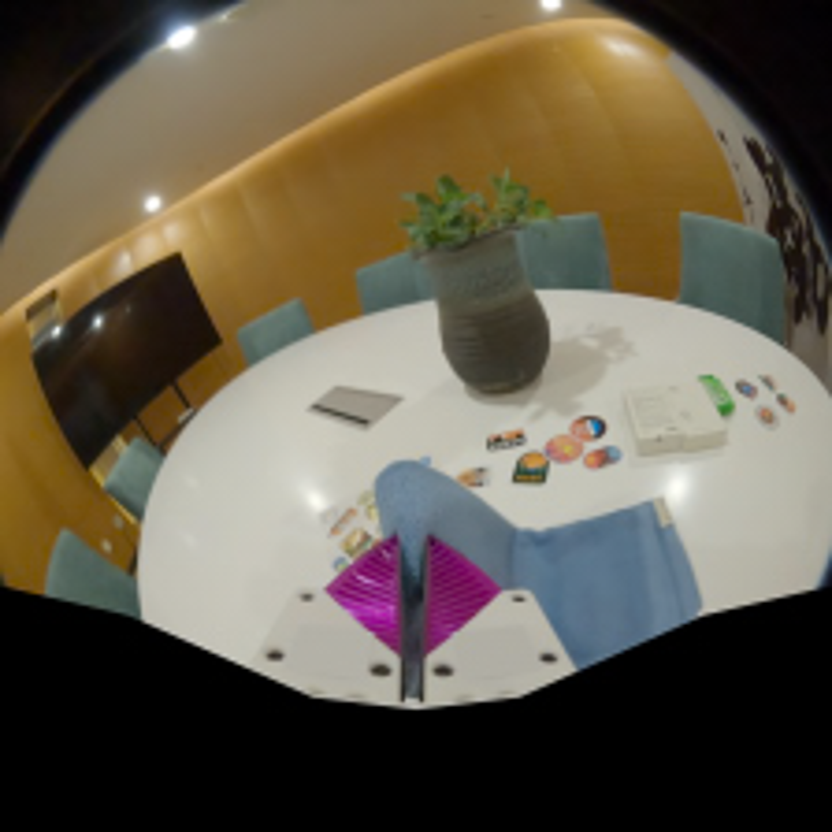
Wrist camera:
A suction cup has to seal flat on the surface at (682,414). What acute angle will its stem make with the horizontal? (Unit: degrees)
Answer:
around 90°
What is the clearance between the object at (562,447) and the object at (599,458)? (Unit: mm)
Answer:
around 14 millimetres
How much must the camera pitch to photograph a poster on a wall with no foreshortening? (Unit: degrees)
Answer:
around 30°
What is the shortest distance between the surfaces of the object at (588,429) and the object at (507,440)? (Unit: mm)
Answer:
around 70 millimetres
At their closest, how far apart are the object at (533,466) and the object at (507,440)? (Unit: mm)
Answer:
around 33 millimetres
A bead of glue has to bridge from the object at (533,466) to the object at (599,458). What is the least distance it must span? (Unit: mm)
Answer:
around 51 millimetres
